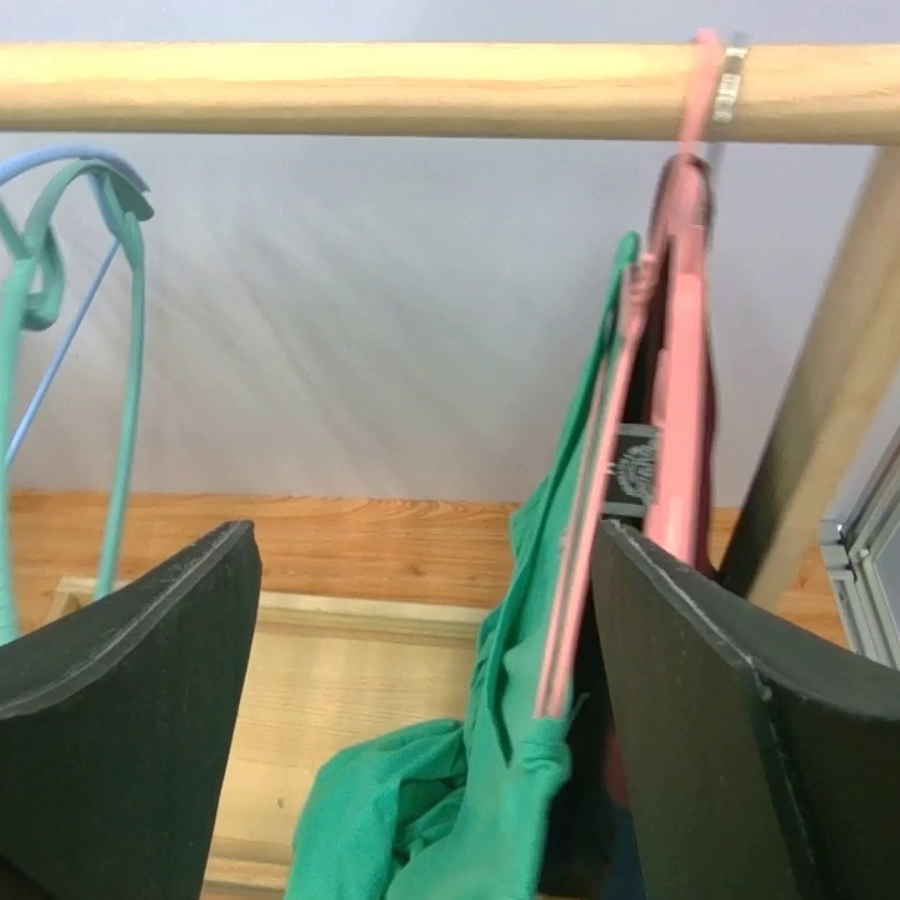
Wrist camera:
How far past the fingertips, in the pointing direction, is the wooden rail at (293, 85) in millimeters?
About 167 millimetres.
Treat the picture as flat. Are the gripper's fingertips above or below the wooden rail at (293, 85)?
Below.
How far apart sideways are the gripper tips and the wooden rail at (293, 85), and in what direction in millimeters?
41 millimetres to the left.
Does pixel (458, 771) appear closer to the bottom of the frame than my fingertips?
Yes.
